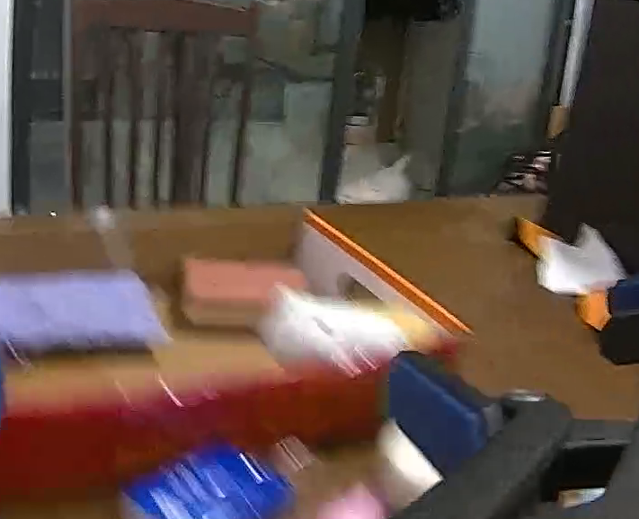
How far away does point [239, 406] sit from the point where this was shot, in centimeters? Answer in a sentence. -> The distance between the lens and point [239, 406] is 36.0 cm.
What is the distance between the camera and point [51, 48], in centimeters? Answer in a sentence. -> The distance between the lens and point [51, 48] is 188.3 cm.
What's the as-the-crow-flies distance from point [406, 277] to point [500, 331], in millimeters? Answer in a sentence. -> The actual distance between point [406, 277] and point [500, 331] is close to 124 mm.
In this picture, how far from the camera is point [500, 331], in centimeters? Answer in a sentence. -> The z-distance from the camera to point [500, 331] is 59.8 cm.
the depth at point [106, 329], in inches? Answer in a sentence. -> Measured from the camera, point [106, 329] is 17.6 in away.
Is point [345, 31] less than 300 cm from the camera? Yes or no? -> Yes
